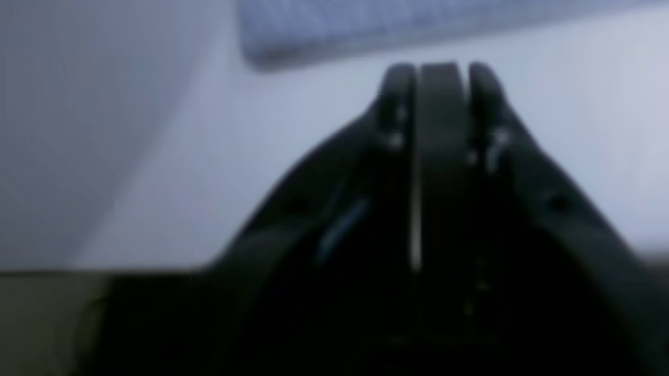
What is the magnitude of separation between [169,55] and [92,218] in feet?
0.21

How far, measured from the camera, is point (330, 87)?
0.22 m

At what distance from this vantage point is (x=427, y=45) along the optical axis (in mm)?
212

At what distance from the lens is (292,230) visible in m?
0.08

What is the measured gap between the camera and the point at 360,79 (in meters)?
0.22

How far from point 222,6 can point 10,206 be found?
10.7cm

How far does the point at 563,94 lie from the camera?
188 mm

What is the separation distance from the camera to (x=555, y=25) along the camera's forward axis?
0.20 meters

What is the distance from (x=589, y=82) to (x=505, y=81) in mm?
26

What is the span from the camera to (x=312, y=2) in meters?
0.23

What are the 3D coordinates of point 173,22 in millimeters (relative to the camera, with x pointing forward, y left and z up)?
(258, 62, 65)

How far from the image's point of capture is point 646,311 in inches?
2.52

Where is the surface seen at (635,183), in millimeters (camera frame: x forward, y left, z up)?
(173, -85, 1)

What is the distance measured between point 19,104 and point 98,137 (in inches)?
1.75

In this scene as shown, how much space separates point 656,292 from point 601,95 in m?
0.13

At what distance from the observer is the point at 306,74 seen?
0.747 ft

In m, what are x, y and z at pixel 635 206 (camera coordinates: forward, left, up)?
(0.171, -0.084, -0.005)
